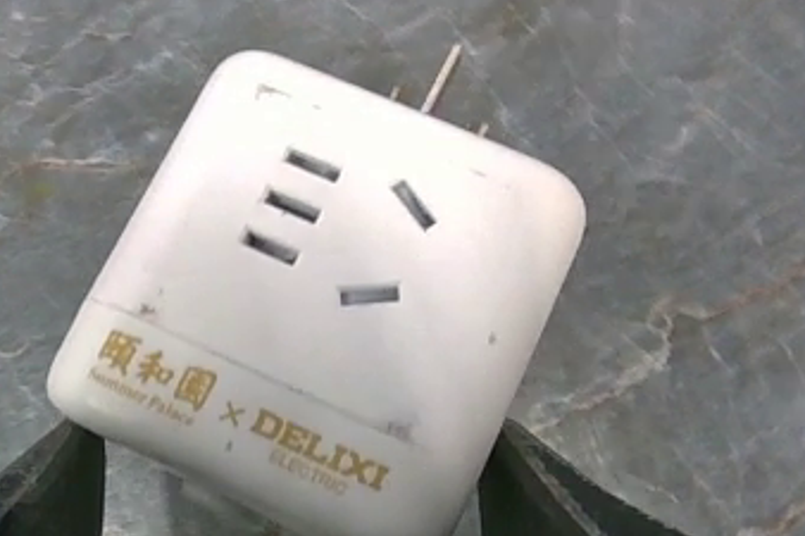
[request] Does the white cube adapter fit in 5 inches of space side to side? (yes/no)
[reply] yes
[request] What is the distance between the camera and the white cube adapter in inches? Number only.
[reply] 4.8
